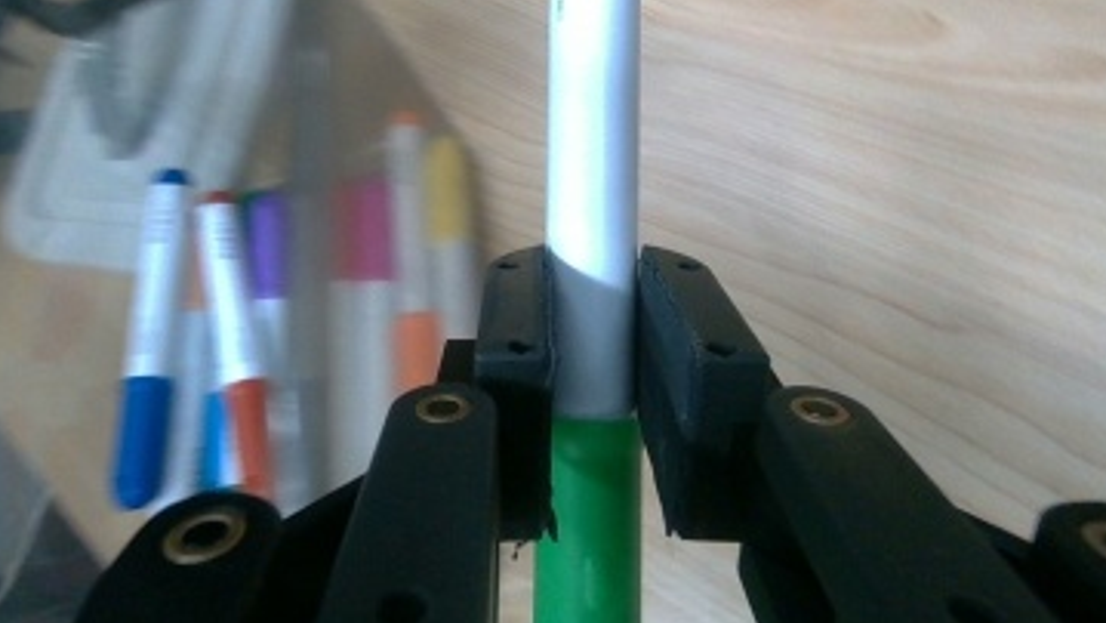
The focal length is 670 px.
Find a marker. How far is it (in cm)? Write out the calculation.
Location: (161, 254)
Edge pixels: (135, 508), (168, 170)
Span in pixels = √((168 − 135)² + (508 − 170)²) = 340 px
Physical span ≈ 13.4 cm
Distance = focal length × physical span ÷ span in pixels = 670 × 13.4 ÷ 340 = 26.4 cm
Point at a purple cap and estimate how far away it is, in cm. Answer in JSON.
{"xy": [266, 208], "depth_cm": 28.5}
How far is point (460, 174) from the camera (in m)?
0.266
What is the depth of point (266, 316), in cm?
26.9
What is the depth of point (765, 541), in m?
0.072
